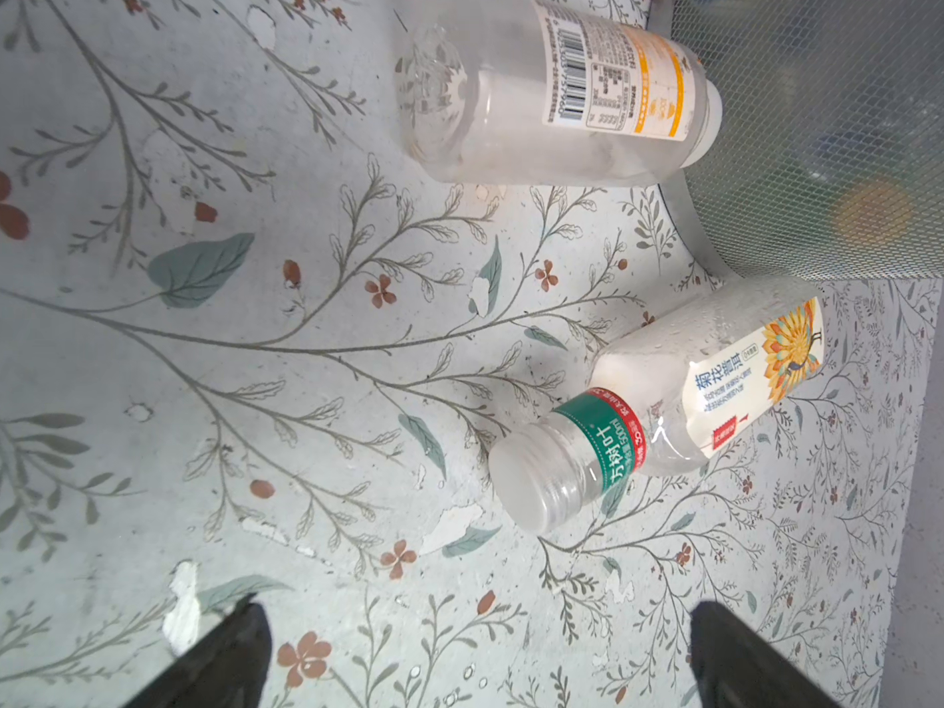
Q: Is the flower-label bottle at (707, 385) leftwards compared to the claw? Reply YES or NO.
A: NO
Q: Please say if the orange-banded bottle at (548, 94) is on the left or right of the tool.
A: right
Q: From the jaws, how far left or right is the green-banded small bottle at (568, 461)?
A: right by 3.4 centimeters
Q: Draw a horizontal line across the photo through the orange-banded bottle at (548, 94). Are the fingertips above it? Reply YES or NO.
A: NO
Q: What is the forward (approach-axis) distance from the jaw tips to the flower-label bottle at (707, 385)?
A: 11.3 centimeters
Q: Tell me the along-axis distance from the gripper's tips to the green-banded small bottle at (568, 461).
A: 8.0 centimeters
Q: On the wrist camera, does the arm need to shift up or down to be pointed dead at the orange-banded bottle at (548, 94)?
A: up
